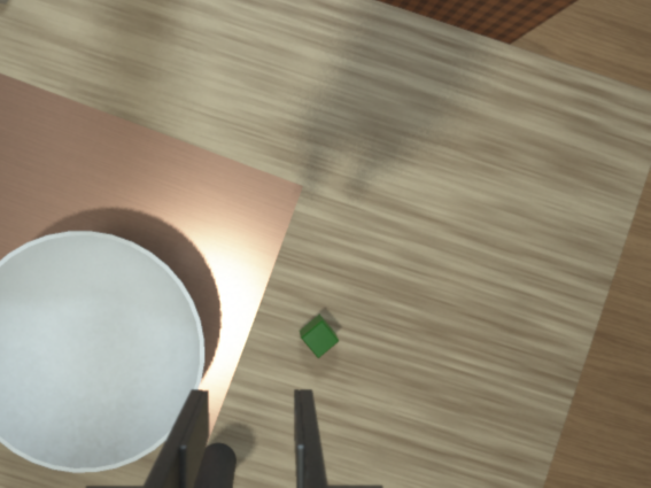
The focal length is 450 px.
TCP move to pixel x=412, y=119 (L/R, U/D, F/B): 116mm to the right / 136mm up / 226mm forward
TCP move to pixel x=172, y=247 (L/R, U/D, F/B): 79mm to the left / 33mm up / 224mm forward
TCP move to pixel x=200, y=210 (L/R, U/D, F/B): 57mm to the left / 62mm up / 224mm forward
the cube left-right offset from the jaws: 38mm to the right
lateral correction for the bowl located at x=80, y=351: Left
